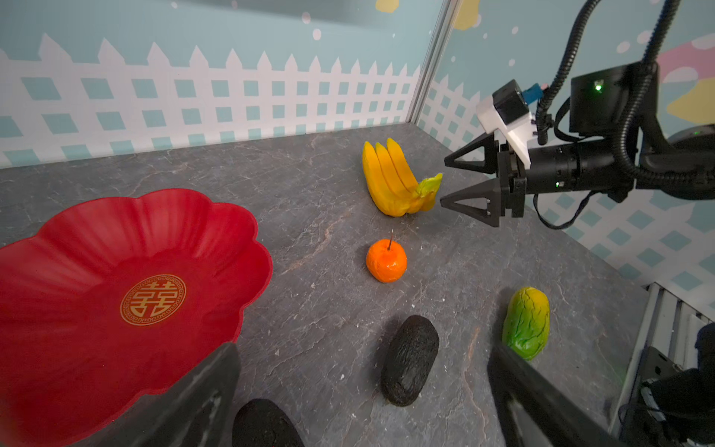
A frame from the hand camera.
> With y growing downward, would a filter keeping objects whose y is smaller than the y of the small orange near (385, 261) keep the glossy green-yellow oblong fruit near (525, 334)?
No.
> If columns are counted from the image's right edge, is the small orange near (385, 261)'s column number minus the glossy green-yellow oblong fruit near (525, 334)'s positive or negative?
Positive.
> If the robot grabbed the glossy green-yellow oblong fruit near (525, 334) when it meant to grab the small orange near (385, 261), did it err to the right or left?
Right.
